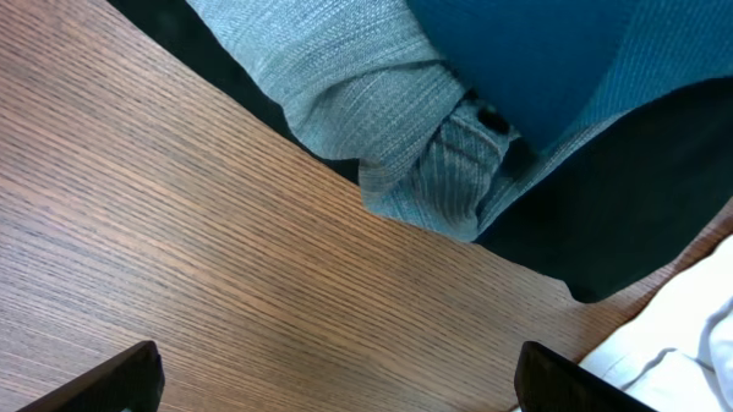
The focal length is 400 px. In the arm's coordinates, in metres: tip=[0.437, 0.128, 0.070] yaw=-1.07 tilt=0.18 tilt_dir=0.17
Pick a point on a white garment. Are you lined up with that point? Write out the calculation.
White garment: at (663, 358)
Where the gripper would land: (329, 247)
Error right in the picture ≈ 0.173 m
Error up in the picture ≈ -0.065 m
Picture right, in the arm's axes = (cos(yaw), sin(yaw)) = (cos(-1.07), sin(-1.07)) = (0.480, -0.877)
Picture up, in the arm's axes = (-sin(yaw), cos(yaw)) = (0.877, 0.480)
Move = error right × picture right + error up × picture up = 0.173 × (0.480, -0.877) + (-0.065) × (0.877, 0.480) = (0.026, -0.183) m
Target = tip + move = (0.437, 0.128) + (0.026, -0.183) = (0.463, -0.055) m
Distance to move = √(0.026² + (-0.183)²) = 0.185 m
Lined up (within 0.02 m)? 0.185 ≥ 0.02, so no
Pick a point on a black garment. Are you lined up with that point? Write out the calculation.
Black garment: at (606, 220)
Where the gripper would land: (329, 247)
Error right in the picture ≈ 0.096 m
Error up in the picture ≈ 0.021 m
Picture right, in the arm's axes = (cos(yaw), sin(yaw)) = (cos(-1.07), sin(-1.07)) = (0.480, -0.877)
Picture up, in the arm's axes = (-sin(yaw), cos(yaw)) = (0.877, 0.480)
Move = error right × picture right + error up × picture up = 0.096 × (0.480, -0.877) + 0.021 × (0.877, 0.480) = (0.064, -0.074) m
Target = tip + move = (0.437, 0.128) + (0.064, -0.074) = (0.501, 0.054) m
Distance to move = √(0.064² + (-0.074)²) = 0.098 m
Lined up (within 0.02 m)? 0.098 ≥ 0.02, so no
